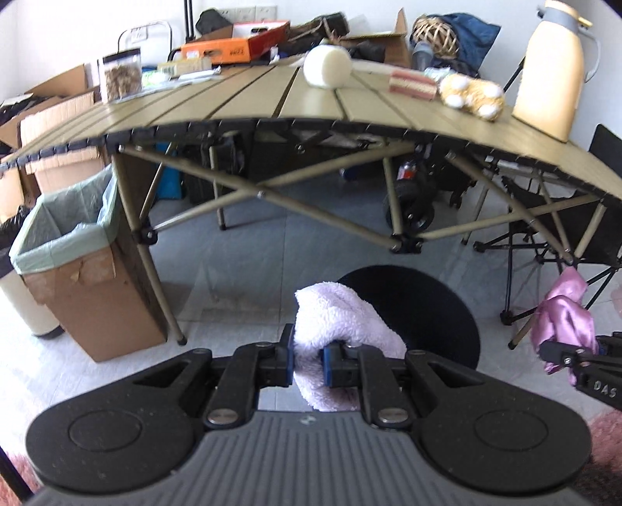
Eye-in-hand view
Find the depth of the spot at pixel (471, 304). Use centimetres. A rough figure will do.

about 72 centimetres

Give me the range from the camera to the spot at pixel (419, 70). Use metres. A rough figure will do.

about 0.70 metres

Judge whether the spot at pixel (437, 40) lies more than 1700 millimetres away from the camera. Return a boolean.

false

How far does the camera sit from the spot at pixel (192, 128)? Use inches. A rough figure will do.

about 8 inches

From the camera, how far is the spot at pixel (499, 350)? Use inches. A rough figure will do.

about 24 inches

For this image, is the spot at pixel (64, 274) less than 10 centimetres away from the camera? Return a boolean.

false

